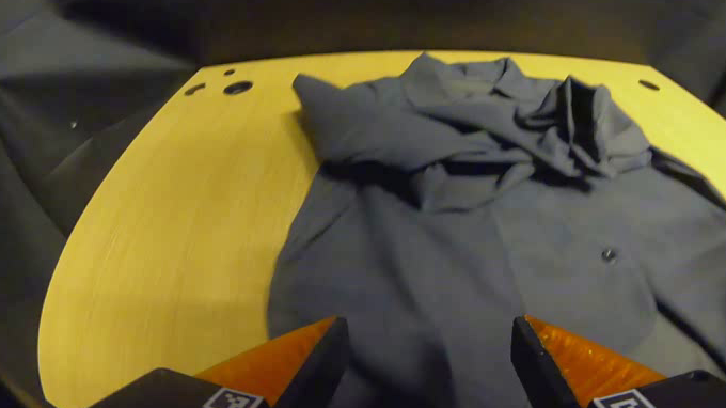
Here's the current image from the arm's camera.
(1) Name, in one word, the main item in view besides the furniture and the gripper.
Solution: Shirt
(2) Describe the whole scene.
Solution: A dark grey garment lies partly bunched up on a yellow wooden tabletop. Two orange and black gripper fingers reach in from the bottom of the view, and dark material surrounds the table.
(3) Between the dark grey button-up shirt at (488, 251) and the yellow wooden table at (178, 229), how far is it?
Solution: Straight line: 0.280 meters.
(4) Work out how far the dark grey button-up shirt at (488, 251) is from the camera's viewpoint.
Solution: Its depth is about 0.246 meters.
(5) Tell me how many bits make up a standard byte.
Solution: Eight bits
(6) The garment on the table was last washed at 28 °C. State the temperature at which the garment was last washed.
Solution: The garment was last washed at 28 °C.
(7) How far back from the point at (172, 288) is the point at (168, 14) along the optical axis?
Solution: The point at (168, 14) is 0.236 meters farther back.
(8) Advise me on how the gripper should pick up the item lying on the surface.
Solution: Pinch a raised fold of the fabric gently and lift slowly so it doesn't snag or slip.
